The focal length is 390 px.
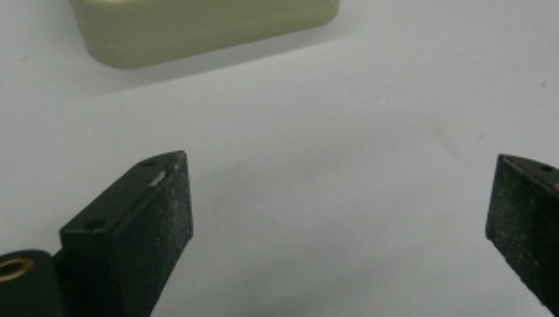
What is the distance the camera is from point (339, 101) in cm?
16.9

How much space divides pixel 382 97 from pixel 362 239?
67mm

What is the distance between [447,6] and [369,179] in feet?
0.403

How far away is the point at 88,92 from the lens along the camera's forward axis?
0.161 m

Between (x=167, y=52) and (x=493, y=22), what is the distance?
0.566 ft

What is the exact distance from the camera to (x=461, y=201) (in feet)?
0.493

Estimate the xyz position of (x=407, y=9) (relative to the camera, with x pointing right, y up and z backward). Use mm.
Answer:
(69, 80, -204)

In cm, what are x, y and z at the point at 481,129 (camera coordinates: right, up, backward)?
(9.0, 1.3, -16.8)

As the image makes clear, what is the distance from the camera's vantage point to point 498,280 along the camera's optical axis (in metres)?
0.136

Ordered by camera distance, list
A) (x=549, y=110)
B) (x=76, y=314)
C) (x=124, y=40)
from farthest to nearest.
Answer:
(x=549, y=110) → (x=124, y=40) → (x=76, y=314)

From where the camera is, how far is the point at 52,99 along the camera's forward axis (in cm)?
15.9

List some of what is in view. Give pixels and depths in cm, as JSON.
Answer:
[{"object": "dish", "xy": [210, 22], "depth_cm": 16.5}]

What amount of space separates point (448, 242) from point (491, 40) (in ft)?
0.395

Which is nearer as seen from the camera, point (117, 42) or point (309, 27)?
point (117, 42)

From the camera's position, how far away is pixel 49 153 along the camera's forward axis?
14.7cm

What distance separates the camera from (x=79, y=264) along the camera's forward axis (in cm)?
6.5

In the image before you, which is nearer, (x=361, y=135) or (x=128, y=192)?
(x=128, y=192)

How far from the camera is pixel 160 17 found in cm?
15.4
